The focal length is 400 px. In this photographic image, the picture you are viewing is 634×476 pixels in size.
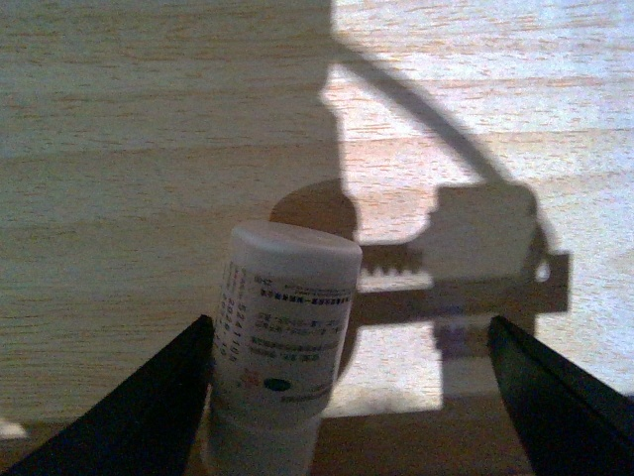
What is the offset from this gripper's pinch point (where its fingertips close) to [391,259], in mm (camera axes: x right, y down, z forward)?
(13, -18, 11)

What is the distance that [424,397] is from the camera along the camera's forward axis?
119 mm

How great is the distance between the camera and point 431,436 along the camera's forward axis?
4.74 inches

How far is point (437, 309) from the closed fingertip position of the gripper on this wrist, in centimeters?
3.1

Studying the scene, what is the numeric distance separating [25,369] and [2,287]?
0.96 inches

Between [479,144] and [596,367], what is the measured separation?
78 mm

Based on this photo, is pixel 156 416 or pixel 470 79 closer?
pixel 156 416

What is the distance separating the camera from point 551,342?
0.117 meters

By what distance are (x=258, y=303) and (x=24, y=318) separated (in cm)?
7.5

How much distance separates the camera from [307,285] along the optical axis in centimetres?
8.0

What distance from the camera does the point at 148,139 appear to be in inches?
4.01

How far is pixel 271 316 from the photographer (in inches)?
3.16

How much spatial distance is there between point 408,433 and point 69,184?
120 millimetres

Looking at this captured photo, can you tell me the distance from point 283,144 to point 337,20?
3.4 centimetres

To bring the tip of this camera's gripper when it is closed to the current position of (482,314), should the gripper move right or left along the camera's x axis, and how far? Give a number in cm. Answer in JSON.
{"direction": "right", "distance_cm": 4.1}

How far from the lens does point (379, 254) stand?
111mm

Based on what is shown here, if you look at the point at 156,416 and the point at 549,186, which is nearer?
the point at 156,416

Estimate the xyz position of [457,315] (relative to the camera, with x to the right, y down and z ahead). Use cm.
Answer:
(4.1, 2.1, 11.5)

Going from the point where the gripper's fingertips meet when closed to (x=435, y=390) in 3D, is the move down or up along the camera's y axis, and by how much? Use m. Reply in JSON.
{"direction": "down", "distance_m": 0.022}

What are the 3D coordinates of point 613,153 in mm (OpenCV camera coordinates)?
(82, -25, 108)

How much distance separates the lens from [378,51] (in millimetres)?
101

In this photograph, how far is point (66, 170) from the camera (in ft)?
0.336

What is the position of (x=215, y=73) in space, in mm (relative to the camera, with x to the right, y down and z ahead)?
(-26, -43, 100)

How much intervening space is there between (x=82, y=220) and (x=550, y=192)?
0.129m

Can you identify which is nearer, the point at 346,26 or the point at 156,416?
the point at 156,416
